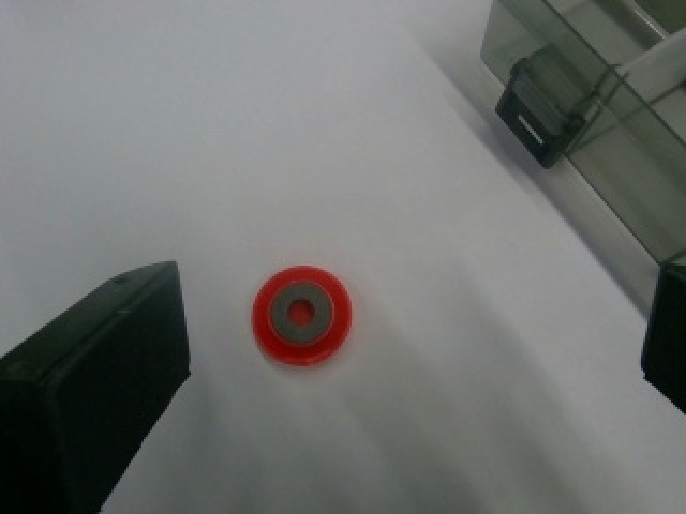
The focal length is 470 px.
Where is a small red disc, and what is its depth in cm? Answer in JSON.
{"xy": [301, 307], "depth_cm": 13.7}
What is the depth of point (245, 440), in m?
0.13
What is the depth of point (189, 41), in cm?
17.5
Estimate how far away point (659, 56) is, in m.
0.12
